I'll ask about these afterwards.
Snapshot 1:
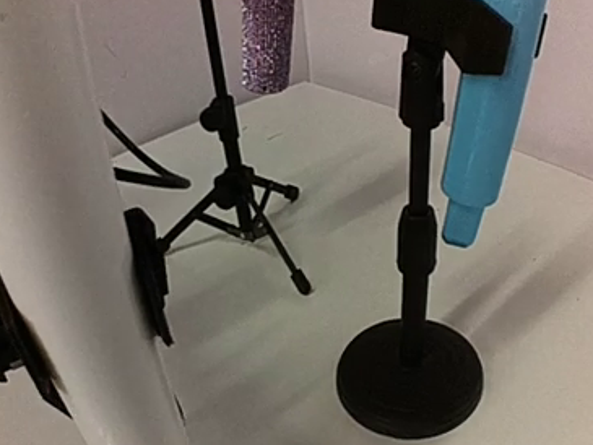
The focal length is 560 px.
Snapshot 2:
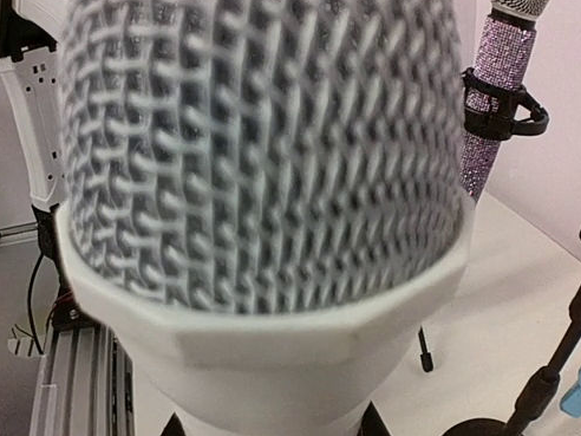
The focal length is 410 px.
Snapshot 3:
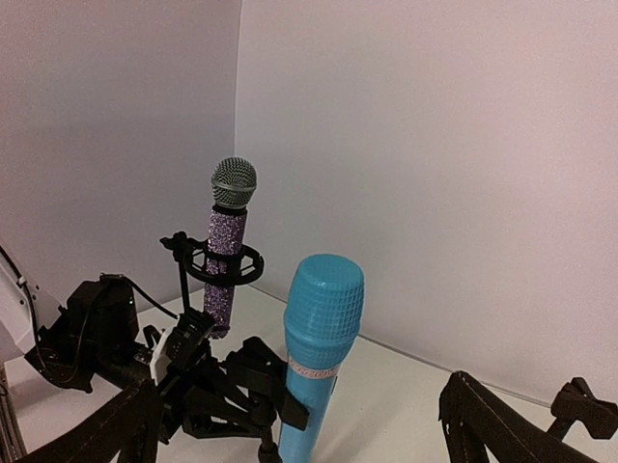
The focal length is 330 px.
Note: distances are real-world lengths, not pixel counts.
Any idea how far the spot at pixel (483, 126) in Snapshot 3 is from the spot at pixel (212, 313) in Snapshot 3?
Somewhere around 54 centimetres.

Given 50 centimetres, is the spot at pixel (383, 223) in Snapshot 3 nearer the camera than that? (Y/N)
N.

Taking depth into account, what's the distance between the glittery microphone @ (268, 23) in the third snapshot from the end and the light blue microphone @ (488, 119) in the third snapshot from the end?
It's about 20 centimetres.

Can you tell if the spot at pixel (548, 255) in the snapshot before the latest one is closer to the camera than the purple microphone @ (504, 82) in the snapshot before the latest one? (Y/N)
N.

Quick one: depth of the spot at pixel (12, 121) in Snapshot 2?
Somewhere near 57 centimetres.

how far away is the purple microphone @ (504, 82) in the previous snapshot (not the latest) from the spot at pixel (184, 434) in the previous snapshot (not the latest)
About 30 centimetres apart.

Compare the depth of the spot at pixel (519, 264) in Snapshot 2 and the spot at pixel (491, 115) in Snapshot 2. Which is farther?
The farther one is the spot at pixel (519, 264) in Snapshot 2.

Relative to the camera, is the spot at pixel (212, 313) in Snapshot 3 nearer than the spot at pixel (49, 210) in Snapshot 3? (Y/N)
Y.

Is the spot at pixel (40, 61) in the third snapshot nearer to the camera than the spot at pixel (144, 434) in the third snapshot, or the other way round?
The spot at pixel (144, 434) in the third snapshot, it seems.

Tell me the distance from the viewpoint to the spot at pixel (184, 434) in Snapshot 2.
It's about 7 centimetres away.

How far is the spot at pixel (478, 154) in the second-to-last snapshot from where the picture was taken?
I'd estimate 31 centimetres.

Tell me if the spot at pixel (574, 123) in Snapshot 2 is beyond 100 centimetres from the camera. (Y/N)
N.

